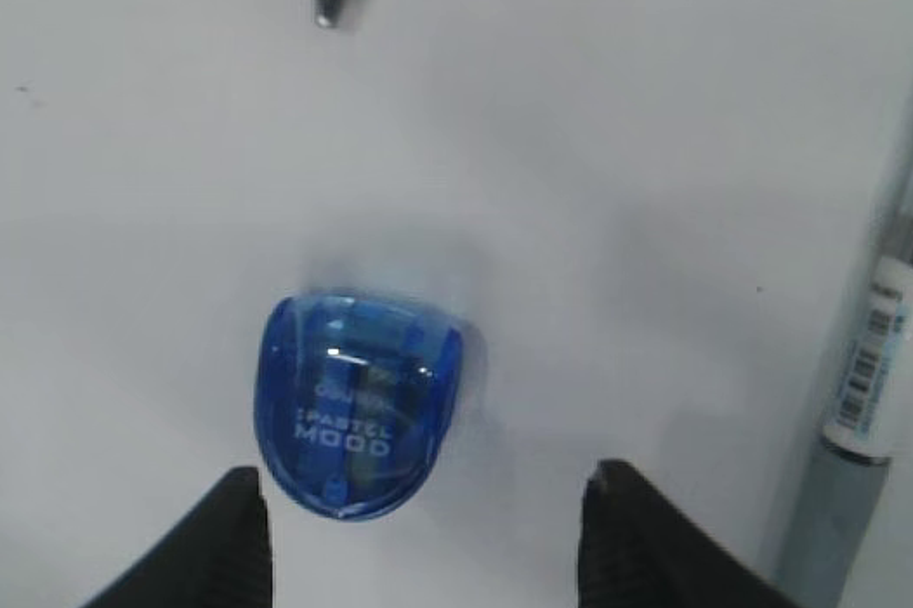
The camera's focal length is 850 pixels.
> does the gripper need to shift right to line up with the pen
Yes
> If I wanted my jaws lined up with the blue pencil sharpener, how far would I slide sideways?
Left 1.0 centimetres
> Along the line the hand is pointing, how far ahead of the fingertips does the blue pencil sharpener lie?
Roughly 3.0 centimetres
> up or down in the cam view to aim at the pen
Up
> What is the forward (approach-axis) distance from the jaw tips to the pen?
Roughly 2.6 centimetres
